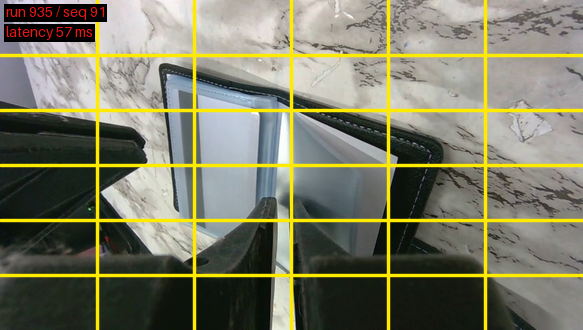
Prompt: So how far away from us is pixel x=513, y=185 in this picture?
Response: 9.1 centimetres, roughly.

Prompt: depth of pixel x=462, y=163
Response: Close to 9.9 centimetres.

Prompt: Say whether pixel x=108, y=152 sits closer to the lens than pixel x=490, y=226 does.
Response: no

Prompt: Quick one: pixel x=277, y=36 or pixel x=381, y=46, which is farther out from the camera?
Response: Pixel x=277, y=36 sits farther back.

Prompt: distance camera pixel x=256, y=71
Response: About 14.7 centimetres from the camera.

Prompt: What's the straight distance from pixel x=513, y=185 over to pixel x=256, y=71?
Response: My estimate is 11.5 centimetres.

